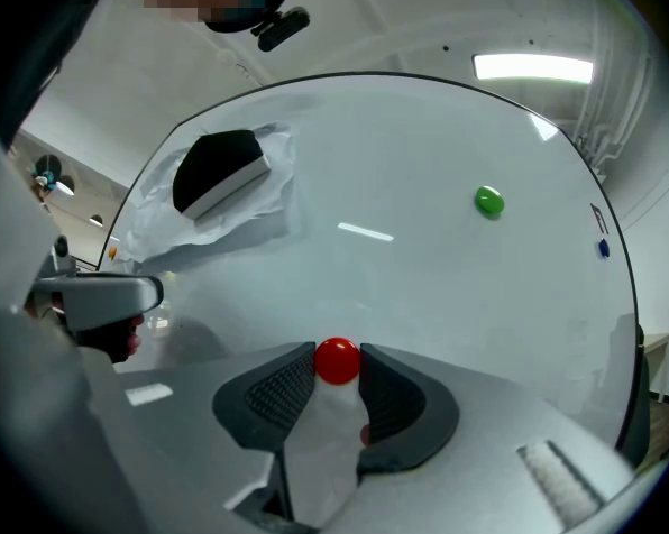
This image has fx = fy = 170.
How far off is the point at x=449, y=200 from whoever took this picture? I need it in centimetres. Depth: 12.7 centimetres.
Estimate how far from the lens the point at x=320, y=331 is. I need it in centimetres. Approximately 11.3 centimetres.
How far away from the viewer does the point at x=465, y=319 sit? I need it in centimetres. Its depth is about 10.0 centimetres.
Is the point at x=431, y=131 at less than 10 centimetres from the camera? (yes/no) No.
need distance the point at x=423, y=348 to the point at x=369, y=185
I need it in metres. Just about 0.138 metres.
